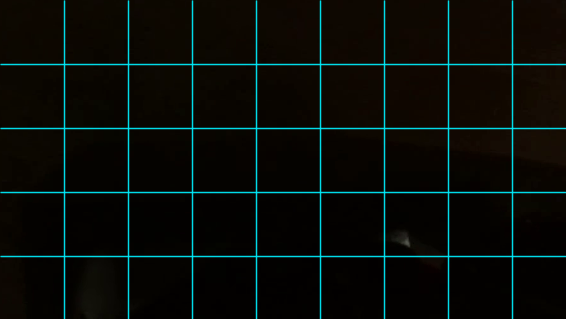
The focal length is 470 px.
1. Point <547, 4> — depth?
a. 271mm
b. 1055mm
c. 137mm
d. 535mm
a
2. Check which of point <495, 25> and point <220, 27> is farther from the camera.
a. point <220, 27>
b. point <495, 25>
b
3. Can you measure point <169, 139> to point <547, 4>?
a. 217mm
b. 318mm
a
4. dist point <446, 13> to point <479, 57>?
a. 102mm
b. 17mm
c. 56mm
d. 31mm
d
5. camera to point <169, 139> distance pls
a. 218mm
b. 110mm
a
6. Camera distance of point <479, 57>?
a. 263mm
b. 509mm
a
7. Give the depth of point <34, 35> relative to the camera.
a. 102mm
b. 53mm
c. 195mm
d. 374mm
c
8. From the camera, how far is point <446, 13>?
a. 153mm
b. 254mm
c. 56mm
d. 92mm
b
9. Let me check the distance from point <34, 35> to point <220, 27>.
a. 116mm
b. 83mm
b
